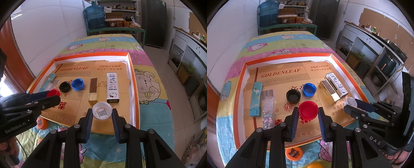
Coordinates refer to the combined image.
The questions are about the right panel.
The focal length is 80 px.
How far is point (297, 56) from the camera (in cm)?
23.9
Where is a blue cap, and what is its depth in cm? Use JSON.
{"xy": [309, 89], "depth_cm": 18.9}
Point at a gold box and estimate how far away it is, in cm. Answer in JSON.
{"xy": [330, 92], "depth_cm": 17.5}
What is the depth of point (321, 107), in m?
0.12
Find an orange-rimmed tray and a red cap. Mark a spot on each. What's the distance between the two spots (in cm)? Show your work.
Orange-rimmed tray: at (289, 56), depth ≈ 22.8 cm
Red cap: at (308, 111), depth ≈ 12.0 cm
Difference in the image plane ≈ 14.7 cm
Depth difference = 22.8 - 12.0 = 10.8 cm
Straight-line distance = √(difference in the image plane² + depth difference²) = √(14.7² + 10.8²) = 18.2 cm
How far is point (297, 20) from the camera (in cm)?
80.5
